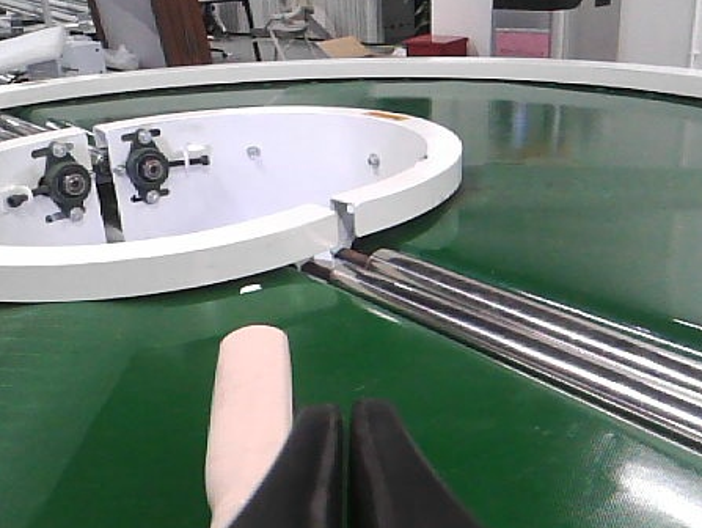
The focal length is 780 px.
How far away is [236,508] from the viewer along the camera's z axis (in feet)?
0.916

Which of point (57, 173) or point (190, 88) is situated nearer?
point (57, 173)

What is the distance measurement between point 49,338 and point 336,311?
0.675 feet

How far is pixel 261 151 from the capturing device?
1133mm

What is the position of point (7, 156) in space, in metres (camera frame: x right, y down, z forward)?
(-0.428, -0.134, 0.966)

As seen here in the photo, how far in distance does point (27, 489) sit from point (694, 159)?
0.795m

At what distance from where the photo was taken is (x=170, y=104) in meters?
1.474

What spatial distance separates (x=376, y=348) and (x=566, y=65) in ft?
3.485

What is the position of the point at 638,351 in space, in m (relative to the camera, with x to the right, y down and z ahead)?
(0.182, 0.055, 0.496)

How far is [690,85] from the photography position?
1227 millimetres

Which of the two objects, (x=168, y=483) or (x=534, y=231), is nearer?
(x=168, y=483)

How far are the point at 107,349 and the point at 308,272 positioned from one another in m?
0.185

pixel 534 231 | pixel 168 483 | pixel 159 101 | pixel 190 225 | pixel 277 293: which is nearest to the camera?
pixel 168 483

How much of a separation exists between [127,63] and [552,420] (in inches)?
77.23

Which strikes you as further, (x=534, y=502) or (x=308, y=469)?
(x=534, y=502)

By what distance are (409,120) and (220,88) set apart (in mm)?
727

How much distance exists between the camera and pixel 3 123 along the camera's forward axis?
4.412ft

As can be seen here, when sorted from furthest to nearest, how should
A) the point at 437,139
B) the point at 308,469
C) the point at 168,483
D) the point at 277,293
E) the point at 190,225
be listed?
1. the point at 190,225
2. the point at 437,139
3. the point at 277,293
4. the point at 168,483
5. the point at 308,469

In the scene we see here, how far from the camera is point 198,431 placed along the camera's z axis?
1.433 feet

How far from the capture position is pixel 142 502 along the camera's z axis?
38.4cm

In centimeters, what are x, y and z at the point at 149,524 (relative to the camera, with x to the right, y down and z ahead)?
(-9.5, 12.4, 36.9)

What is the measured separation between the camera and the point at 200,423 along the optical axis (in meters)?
0.445

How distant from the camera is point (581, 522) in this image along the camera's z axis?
1.165 ft
